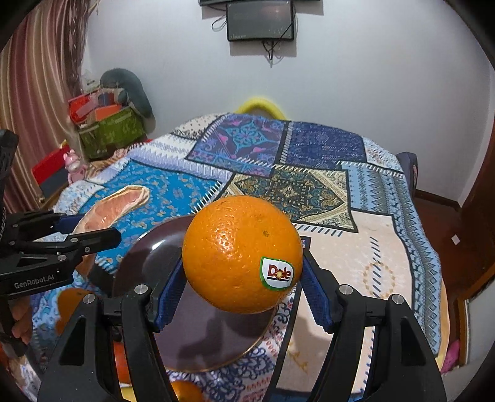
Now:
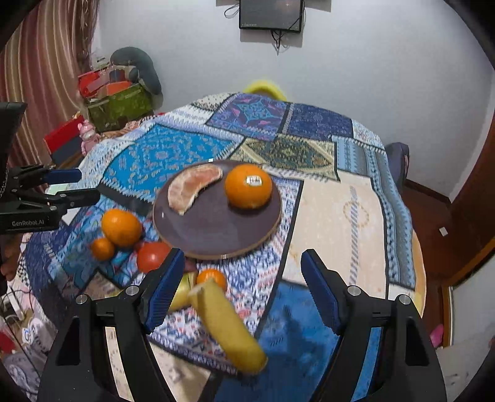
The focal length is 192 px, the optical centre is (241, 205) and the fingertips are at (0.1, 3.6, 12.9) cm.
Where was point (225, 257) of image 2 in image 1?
[198, 370]
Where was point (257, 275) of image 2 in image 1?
[242, 387]
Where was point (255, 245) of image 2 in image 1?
[240, 355]
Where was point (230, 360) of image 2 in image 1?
out of view
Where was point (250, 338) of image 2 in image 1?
out of view
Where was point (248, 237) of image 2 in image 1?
[233, 343]
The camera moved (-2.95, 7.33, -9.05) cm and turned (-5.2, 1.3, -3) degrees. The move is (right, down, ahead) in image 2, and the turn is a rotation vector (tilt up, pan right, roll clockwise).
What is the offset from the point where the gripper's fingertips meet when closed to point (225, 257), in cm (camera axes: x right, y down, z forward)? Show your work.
In image 1: (198, 370)
Lens distortion: too large to triangulate
Depth by eye ≈ 22.2 cm
Right of the camera ≈ -2.0 cm
Down from the camera ≈ 6.2 cm
Offset = (right, down, depth) - fingertips = (-2.0, 6.2, 22.2) - (0.1, 3.6, 12.9) = (-2.1, 2.6, 9.3) cm
Between the fingers? no
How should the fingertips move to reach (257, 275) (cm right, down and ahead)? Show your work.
In image 1: (242, 387)
Lens distortion: too large to triangulate
Depth by eye ≈ 22.3 cm
Right of the camera ≈ 1.9 cm
Down from the camera ≈ 8.6 cm
Offset = (right, down, depth) - fingertips = (1.9, 8.6, 22.3) - (0.1, 3.6, 12.9) = (1.8, 5.0, 9.4) cm
Between the fingers? no
